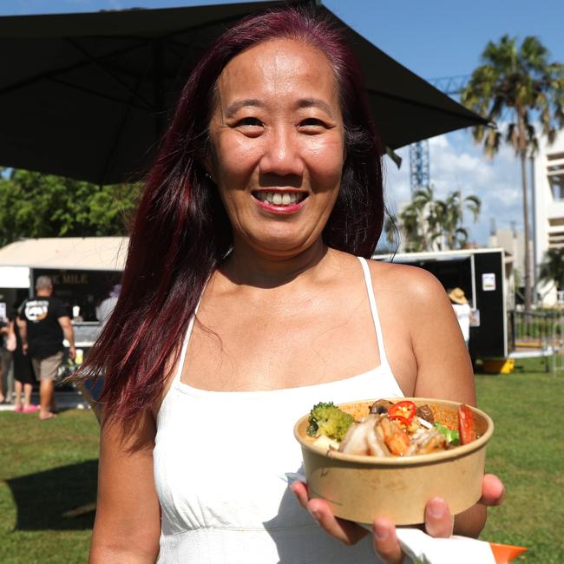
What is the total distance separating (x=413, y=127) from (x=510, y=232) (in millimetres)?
64379

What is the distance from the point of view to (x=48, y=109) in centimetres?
499

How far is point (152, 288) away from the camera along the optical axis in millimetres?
1851

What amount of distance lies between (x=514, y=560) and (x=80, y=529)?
3313 mm

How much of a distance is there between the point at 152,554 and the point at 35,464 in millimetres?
6187

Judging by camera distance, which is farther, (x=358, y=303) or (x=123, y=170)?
(x=123, y=170)

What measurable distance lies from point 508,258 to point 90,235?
66.2 feet

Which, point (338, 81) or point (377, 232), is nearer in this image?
point (338, 81)

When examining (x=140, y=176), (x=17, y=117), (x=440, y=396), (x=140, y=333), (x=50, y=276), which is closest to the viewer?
(x=440, y=396)

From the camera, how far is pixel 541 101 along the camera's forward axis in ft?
90.5

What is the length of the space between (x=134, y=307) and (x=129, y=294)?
41 millimetres

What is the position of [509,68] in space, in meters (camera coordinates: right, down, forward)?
(9.52, -8.94, 27.88)

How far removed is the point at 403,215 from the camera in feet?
161

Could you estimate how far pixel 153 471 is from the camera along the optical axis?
1.64m

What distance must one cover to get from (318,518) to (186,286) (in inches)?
34.0

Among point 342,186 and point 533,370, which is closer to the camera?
point 342,186

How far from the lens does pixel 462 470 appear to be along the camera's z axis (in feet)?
3.57

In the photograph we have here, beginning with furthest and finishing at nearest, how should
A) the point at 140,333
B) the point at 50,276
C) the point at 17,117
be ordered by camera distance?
the point at 50,276
the point at 17,117
the point at 140,333

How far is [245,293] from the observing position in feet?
5.82

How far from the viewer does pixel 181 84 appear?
3.97 meters

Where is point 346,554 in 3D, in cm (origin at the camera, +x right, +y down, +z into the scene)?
(14, 58, 141)

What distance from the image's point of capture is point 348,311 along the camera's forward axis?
1.61 m

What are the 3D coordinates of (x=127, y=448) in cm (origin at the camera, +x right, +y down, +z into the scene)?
(-38, 41, 166)
